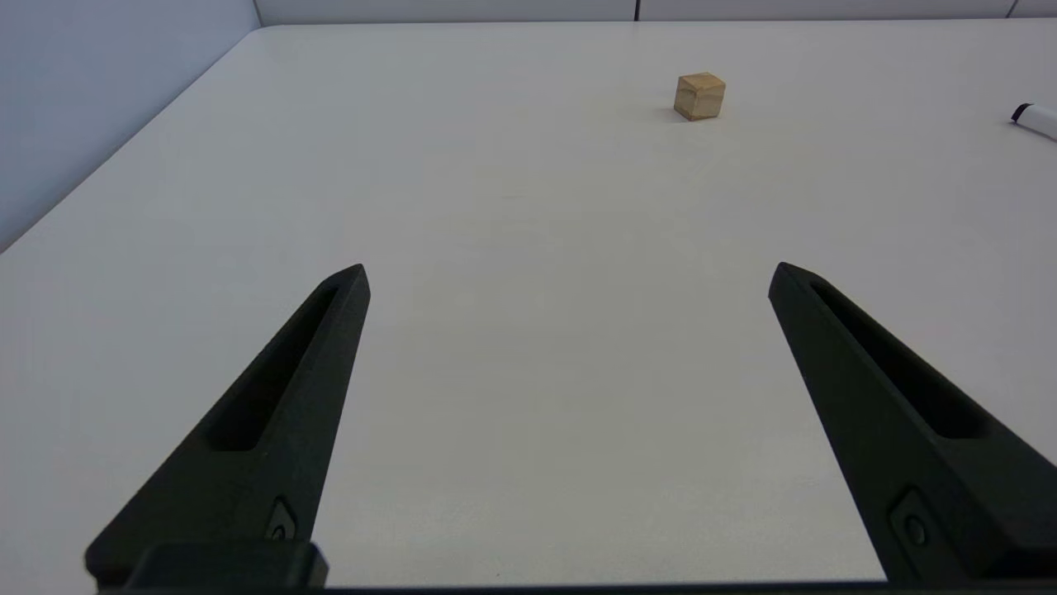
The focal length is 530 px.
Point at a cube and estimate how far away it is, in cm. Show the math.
Pixel: (699, 92)
Edges: (695, 120), (703, 72)
Apparent size = sqrt((703 - 695)^2 + (120 - 72)^2) = 49 px
Real size ≈ 3.5 cm
Distance from the camera = focal length * real size / apparent size = 530 * 3.5 / 49 = 37.9 cm
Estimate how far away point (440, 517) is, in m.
0.18
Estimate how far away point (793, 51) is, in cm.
50.3
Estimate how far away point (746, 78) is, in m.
0.45
